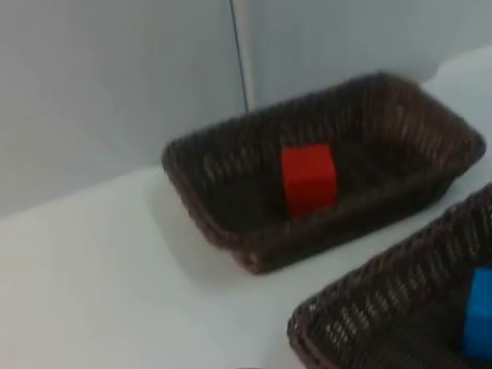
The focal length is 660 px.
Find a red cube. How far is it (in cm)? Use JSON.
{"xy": [309, 171], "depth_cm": 63.7}
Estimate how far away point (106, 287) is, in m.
0.65
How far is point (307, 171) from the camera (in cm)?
63.7
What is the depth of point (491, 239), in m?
0.61
